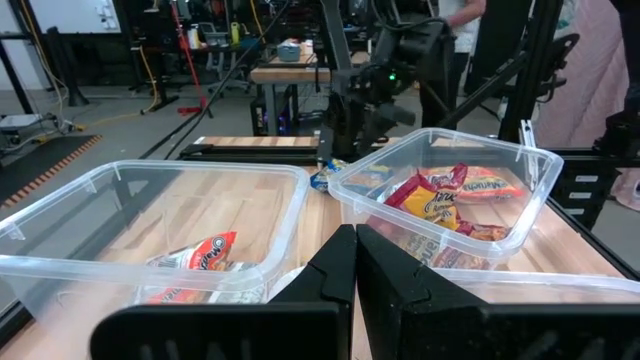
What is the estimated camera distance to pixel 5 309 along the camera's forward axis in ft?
1.193

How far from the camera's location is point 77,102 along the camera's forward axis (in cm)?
427.0

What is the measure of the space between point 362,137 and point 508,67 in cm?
36.1

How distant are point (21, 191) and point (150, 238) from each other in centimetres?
271.6

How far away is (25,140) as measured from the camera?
3.200m

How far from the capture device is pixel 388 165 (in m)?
0.437

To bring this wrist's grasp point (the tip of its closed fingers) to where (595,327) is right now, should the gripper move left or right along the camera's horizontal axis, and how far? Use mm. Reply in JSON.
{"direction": "right", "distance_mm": 20}

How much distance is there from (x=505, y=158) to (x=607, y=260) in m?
0.217

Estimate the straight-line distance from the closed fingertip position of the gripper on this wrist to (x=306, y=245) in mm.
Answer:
402

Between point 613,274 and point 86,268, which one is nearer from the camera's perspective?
point 86,268

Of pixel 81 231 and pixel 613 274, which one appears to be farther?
pixel 613 274

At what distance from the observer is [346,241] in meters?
0.090

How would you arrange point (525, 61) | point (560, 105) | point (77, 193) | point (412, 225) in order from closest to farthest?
point (412, 225)
point (77, 193)
point (525, 61)
point (560, 105)

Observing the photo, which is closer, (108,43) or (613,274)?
(613,274)

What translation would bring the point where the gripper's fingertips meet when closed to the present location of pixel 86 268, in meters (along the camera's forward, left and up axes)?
(0.124, 0.183, -0.043)

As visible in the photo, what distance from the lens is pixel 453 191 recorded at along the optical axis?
35.3 cm

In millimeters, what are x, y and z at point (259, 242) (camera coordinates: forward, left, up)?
(501, 99, -92)

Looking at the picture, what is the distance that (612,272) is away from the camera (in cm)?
44.0

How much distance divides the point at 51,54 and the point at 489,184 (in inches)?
206.35

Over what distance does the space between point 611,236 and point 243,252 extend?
246.8cm

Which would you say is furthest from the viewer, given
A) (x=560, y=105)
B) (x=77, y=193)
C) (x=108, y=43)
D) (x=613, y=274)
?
(x=108, y=43)

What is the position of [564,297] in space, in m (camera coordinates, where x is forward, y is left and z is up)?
(0.220, -0.166, -0.079)

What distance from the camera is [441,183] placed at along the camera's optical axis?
368 mm

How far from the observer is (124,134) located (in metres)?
3.441

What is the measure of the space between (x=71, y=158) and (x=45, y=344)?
3.259 m

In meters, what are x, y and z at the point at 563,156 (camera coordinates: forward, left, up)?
(0.755, -0.567, 0.063)

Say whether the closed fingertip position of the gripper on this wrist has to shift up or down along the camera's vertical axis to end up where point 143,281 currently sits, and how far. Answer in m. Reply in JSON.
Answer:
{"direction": "down", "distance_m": 0.052}
